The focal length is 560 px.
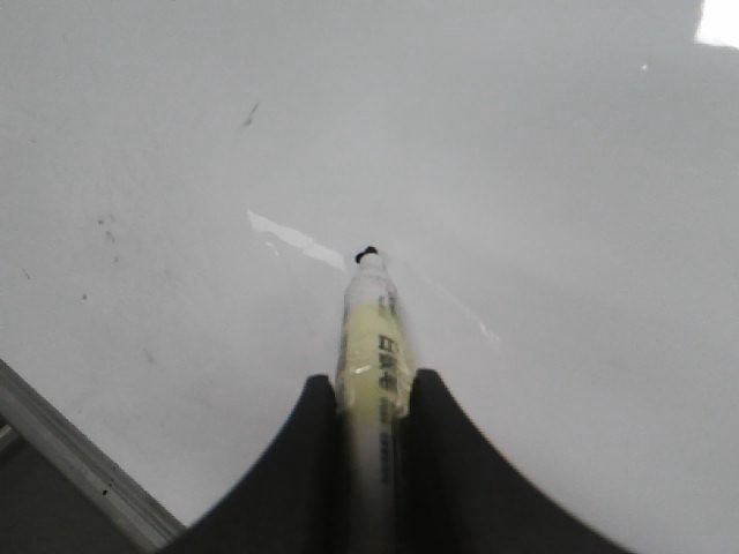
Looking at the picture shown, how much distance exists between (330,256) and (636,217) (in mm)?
96

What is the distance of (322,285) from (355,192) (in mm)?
34

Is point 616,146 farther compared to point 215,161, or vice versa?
point 215,161

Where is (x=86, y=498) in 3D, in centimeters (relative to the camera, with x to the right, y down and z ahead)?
(-11.9, 9.6, 23.5)

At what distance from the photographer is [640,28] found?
0.158m

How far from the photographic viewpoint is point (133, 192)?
0.778 ft

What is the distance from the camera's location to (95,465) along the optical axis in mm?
237

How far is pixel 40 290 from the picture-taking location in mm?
259

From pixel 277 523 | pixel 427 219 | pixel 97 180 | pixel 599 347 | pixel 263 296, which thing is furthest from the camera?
pixel 97 180

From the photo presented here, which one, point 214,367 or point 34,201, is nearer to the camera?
point 214,367

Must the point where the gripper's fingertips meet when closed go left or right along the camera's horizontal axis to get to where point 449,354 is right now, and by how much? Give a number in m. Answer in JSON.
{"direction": "right", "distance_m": 0.023}

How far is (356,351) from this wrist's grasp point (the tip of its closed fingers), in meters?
0.016

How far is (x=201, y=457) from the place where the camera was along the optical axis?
21.5 centimetres

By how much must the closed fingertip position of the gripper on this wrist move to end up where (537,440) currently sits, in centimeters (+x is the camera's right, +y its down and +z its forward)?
(4.6, 1.9, 4.6)

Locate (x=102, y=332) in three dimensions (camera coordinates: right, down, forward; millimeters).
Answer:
(-115, 29, 240)

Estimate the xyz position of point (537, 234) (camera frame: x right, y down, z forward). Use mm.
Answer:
(48, -9, 166)

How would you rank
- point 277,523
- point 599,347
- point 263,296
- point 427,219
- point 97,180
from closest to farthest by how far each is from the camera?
point 277,523, point 599,347, point 427,219, point 263,296, point 97,180

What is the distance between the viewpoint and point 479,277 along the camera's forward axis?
0.173 metres

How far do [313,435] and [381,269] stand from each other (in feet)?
0.331

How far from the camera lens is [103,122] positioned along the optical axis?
0.248 metres

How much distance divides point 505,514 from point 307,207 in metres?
0.147

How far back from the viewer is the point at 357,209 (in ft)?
0.631

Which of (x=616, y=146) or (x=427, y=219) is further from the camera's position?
(x=427, y=219)

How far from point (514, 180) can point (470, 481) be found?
0.113 metres

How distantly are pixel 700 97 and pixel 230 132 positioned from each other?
15.7cm

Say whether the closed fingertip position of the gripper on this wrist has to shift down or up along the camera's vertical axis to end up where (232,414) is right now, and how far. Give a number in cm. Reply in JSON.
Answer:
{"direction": "down", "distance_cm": 2.3}

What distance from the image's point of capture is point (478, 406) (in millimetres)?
171
